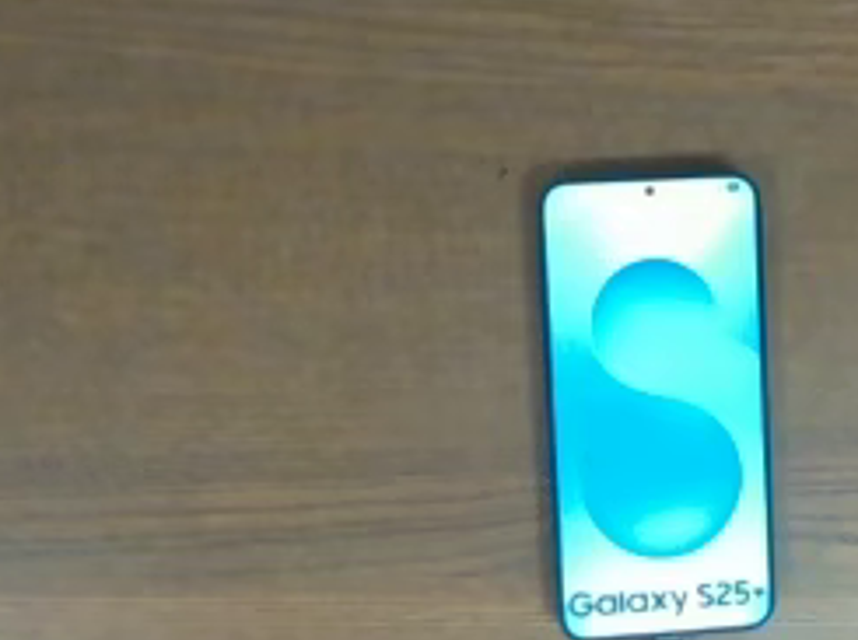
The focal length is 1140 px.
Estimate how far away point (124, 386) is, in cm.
37.7
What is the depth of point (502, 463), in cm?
39.4
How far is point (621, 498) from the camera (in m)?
0.391
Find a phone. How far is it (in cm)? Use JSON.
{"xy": [656, 379], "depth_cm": 38.9}
